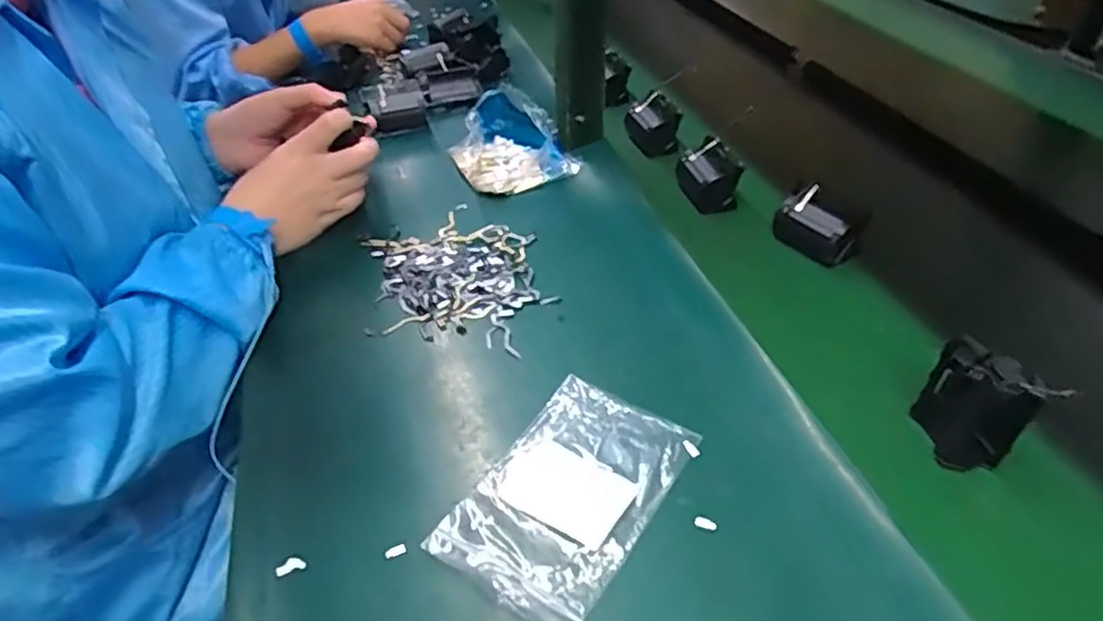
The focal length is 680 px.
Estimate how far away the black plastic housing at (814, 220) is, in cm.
57.2
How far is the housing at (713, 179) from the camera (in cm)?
64.2
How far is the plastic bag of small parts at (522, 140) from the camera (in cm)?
68.2
